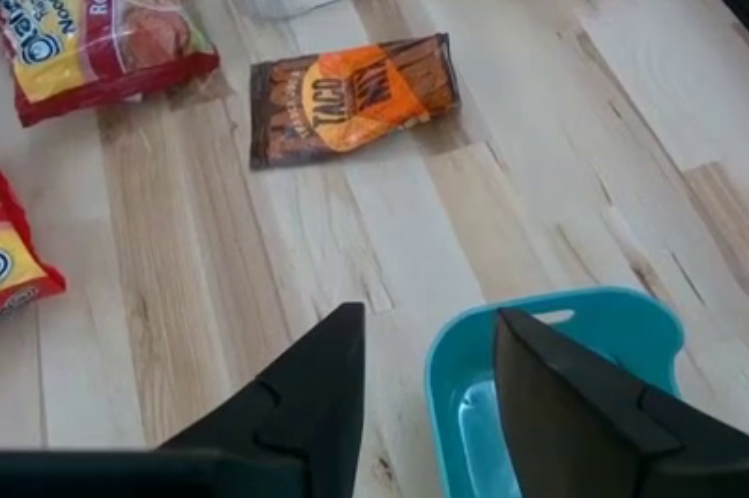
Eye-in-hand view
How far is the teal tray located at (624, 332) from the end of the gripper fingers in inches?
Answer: 7.1in
